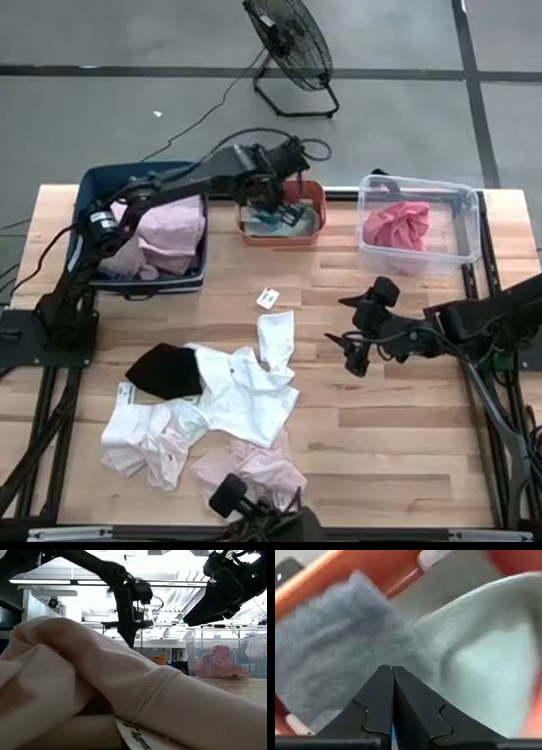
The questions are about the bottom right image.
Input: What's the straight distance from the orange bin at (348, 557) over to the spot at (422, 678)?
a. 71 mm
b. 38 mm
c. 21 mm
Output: a
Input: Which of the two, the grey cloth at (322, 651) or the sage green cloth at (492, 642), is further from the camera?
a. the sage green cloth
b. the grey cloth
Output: a
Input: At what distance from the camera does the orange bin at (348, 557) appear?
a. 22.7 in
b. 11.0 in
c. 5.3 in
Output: c
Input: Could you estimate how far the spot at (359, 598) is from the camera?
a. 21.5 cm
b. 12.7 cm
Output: b
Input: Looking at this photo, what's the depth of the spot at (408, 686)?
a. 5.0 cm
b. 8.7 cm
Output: b
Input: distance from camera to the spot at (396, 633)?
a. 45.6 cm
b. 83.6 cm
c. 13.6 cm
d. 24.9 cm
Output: c
